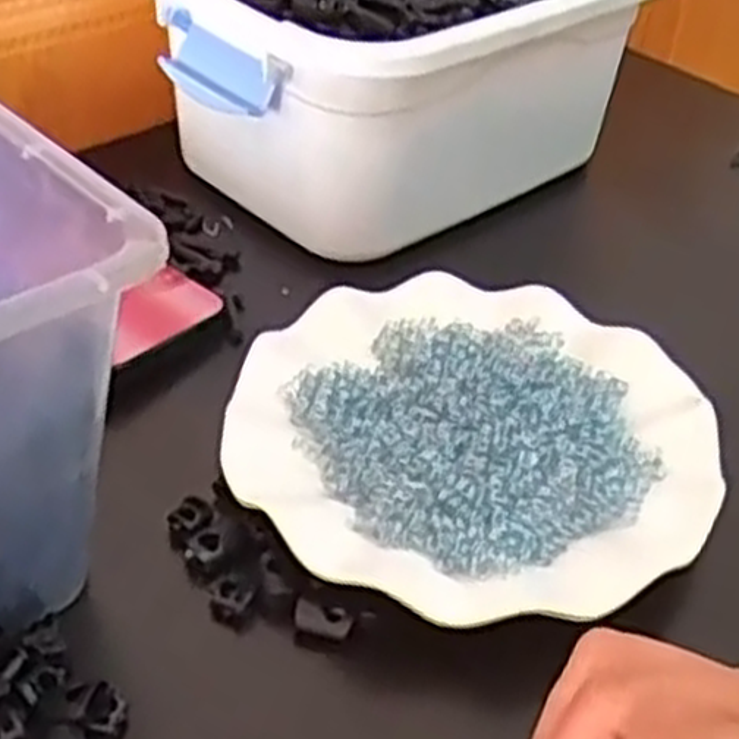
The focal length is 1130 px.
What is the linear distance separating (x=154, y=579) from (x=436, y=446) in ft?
0.374

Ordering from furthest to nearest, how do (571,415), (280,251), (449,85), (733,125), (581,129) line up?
(733,125)
(581,129)
(280,251)
(449,85)
(571,415)

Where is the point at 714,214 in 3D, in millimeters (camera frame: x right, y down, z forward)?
(191, -86, 621)

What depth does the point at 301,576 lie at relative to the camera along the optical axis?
0.382m

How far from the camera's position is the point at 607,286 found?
62.1cm

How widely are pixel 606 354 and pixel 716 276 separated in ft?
0.514

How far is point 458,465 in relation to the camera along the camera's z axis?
41.8 cm

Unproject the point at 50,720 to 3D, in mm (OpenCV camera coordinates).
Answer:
(-95, 104, 339)

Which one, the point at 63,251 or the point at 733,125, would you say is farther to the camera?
the point at 733,125

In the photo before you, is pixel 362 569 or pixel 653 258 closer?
pixel 362 569

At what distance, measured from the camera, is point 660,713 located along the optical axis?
0.798ft

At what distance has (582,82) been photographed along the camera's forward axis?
1.917 feet

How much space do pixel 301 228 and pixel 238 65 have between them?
83 mm

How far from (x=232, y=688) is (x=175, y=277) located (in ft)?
0.649

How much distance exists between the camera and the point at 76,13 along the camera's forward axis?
1.901 ft

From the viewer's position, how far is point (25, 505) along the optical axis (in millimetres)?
340

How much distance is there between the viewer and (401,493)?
16.13 inches

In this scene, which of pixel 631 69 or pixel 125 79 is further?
pixel 631 69

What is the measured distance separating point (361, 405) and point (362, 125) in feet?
0.438

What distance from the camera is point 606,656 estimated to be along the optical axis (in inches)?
10.56

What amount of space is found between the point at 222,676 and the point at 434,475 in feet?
0.337

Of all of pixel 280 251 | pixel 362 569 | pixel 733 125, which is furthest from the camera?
pixel 733 125

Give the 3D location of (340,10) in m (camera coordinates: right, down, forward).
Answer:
(-0.014, -0.171, 0.534)
